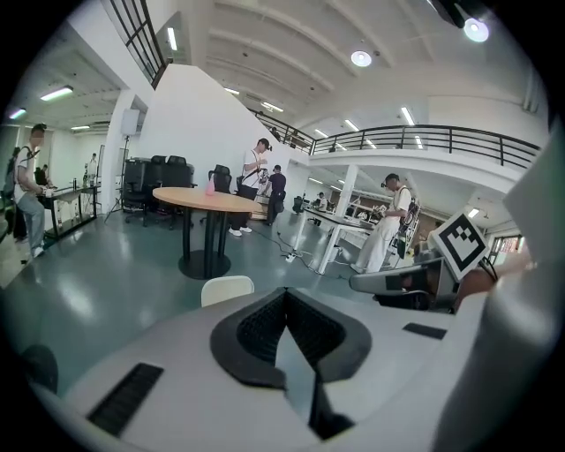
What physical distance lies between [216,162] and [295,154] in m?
3.12

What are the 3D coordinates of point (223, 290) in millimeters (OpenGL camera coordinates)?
(-194, -216, -392)

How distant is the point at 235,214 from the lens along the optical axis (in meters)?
2.14

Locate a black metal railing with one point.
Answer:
(424, 138)

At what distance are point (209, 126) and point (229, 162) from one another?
3.088ft

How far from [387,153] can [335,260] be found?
296.0cm

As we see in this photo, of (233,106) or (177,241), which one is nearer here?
(177,241)

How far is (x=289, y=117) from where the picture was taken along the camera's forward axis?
6.51m

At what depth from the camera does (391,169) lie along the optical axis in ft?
8.96

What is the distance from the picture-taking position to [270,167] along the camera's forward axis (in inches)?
128.91

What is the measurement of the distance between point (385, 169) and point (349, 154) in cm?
112.7

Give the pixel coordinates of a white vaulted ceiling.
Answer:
(265, 54)

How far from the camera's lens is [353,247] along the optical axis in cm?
317.0

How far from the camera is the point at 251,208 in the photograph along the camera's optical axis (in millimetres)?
994

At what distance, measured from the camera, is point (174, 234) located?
1590 mm

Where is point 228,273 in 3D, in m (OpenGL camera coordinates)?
(-0.555, -0.487, -1.257)

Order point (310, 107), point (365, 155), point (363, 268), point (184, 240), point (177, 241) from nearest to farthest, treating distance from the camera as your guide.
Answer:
point (184, 240) < point (177, 241) < point (363, 268) < point (365, 155) < point (310, 107)

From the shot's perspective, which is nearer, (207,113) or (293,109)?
(207,113)

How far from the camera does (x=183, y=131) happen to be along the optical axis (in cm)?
209.7
